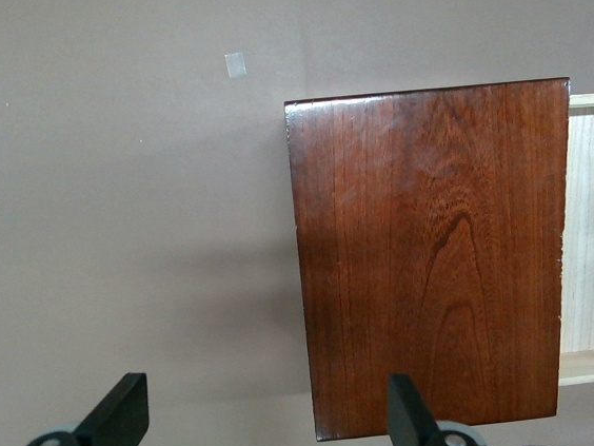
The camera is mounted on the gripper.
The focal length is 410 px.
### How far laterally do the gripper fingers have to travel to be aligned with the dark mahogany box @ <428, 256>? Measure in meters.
0.138 m to the right

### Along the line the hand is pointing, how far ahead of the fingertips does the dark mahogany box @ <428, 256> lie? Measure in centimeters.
22.7 cm

